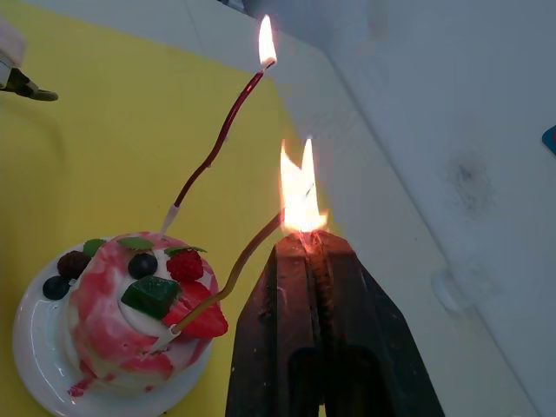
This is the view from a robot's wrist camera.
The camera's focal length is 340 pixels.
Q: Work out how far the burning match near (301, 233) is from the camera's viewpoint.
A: ~9.6 cm
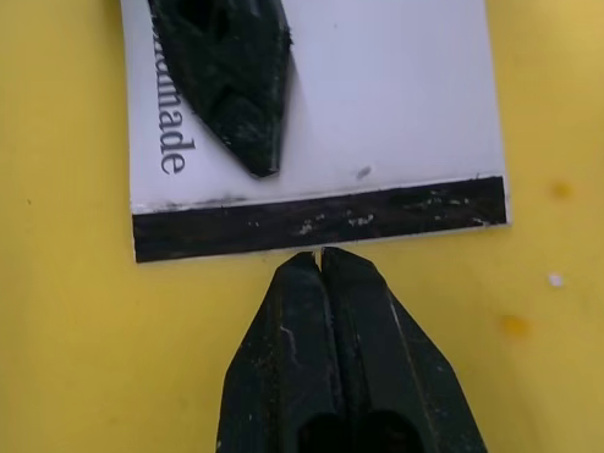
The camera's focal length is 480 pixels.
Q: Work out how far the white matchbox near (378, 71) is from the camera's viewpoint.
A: ~11.2 cm
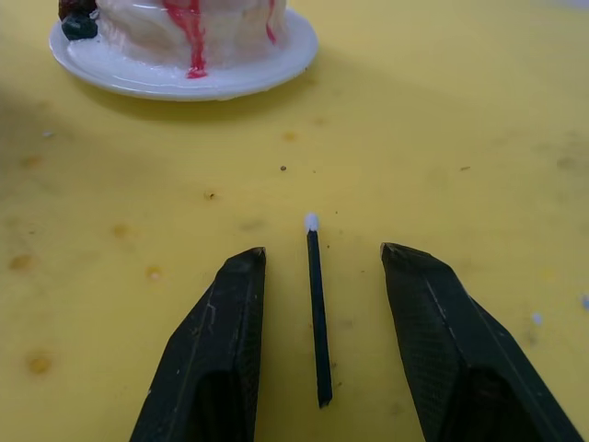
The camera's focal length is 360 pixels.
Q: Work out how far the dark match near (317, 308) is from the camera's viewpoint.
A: ~9.9 cm
